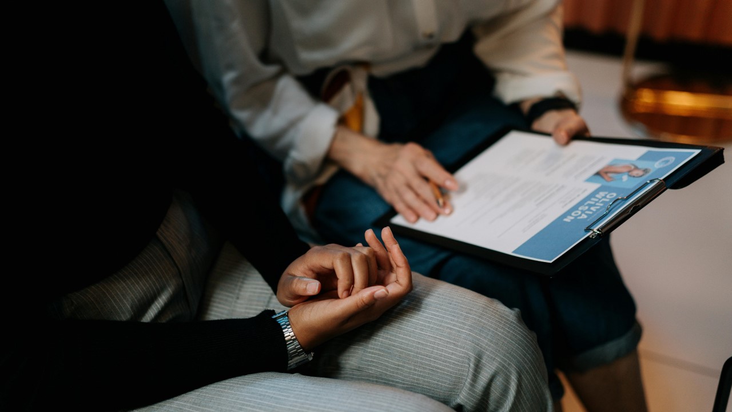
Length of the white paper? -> 32.2cm
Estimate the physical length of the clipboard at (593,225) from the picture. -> 32.6cm
